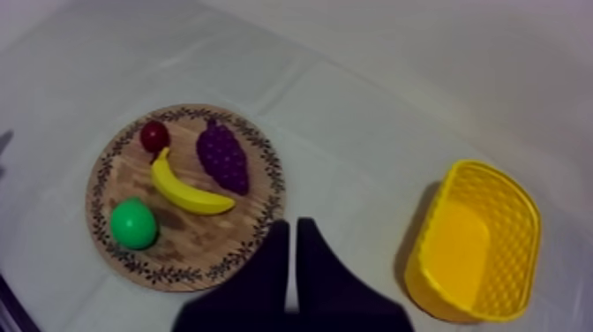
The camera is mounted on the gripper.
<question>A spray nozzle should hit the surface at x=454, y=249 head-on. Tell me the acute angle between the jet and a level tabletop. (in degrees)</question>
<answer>89°</answer>
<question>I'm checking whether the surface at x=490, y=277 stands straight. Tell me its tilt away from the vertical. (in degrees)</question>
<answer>21°</answer>
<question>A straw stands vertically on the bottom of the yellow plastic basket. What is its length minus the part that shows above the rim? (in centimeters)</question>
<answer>10 centimetres</answer>
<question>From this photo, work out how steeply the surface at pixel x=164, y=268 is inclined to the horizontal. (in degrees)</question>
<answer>8°</answer>
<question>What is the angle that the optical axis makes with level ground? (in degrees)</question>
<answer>59°</answer>
